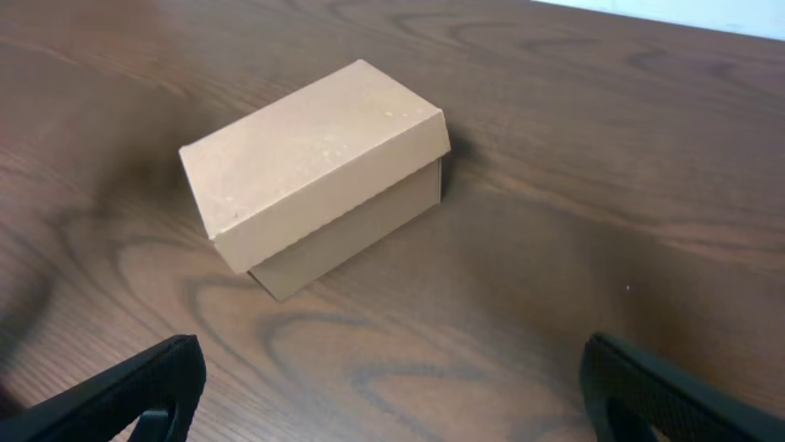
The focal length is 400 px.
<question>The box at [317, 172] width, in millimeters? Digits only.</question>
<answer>194</answer>
